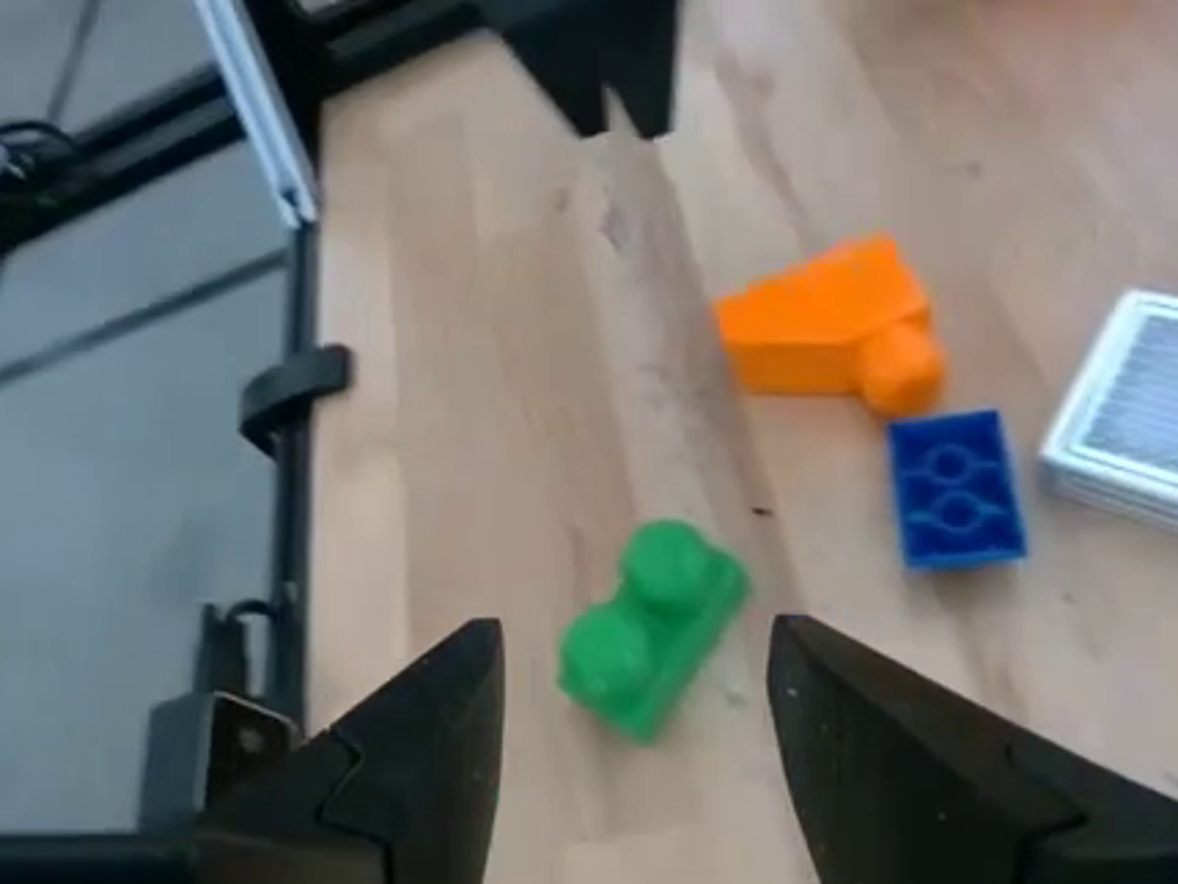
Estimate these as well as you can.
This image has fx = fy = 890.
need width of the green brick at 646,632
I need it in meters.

Maybe 0.036 m.

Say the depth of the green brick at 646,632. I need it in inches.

10.3 in.

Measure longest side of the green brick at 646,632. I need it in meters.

Maybe 0.062 m.

